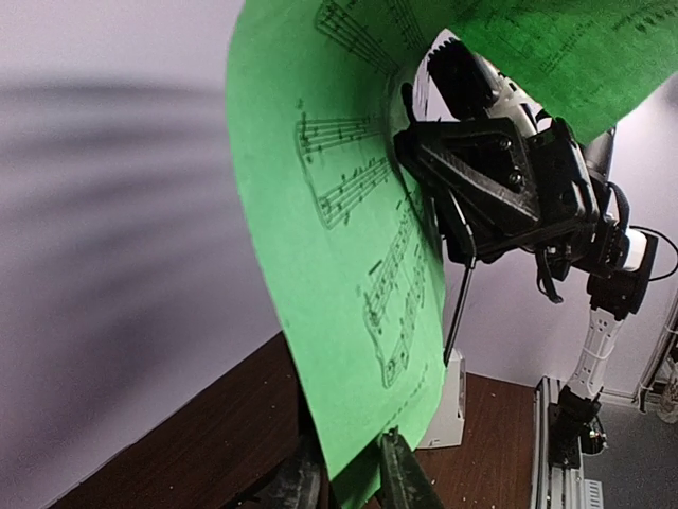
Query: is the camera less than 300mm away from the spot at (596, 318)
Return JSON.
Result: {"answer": false}
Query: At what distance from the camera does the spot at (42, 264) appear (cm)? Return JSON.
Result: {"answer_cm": 37.6}
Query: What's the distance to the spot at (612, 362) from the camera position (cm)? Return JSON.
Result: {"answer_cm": 70.4}
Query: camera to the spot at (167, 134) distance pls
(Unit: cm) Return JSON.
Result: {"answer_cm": 54.3}
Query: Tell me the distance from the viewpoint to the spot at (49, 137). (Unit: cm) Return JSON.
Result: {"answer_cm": 34.9}
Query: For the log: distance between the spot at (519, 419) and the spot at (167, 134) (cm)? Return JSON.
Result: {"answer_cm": 90.8}
